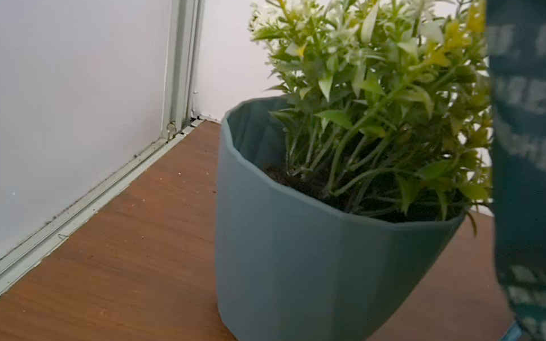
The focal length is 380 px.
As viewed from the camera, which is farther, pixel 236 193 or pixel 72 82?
pixel 72 82

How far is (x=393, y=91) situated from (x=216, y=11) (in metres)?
0.387

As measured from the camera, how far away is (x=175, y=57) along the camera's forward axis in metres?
0.491

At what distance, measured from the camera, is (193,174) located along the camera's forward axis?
0.386 m

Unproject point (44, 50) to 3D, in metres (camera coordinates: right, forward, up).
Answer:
(-0.178, 0.294, 0.086)

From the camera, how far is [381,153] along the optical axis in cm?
16.7

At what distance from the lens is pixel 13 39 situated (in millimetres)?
264

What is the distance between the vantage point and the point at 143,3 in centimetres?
41.2

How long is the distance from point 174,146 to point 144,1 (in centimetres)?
14.7

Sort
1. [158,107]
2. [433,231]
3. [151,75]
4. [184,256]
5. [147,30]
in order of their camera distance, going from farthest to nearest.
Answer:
[158,107]
[151,75]
[147,30]
[184,256]
[433,231]

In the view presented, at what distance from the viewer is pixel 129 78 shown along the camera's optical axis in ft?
1.370

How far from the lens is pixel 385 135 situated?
0.519 feet

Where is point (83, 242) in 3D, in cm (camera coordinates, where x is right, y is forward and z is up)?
(-14.2, 27.4, -5.1)

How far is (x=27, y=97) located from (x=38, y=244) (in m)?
0.109

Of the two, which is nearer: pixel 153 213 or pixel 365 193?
pixel 365 193

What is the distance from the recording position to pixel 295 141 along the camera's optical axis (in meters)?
0.188

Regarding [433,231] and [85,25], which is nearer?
[433,231]

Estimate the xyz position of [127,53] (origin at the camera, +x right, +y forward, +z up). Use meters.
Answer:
(-0.155, 0.403, 0.113)

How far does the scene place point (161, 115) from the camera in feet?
1.677

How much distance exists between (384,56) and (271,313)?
126 millimetres

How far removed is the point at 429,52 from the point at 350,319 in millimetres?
120

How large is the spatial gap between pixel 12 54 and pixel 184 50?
0.787 ft

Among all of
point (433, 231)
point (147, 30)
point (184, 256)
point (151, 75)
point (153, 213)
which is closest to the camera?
point (433, 231)
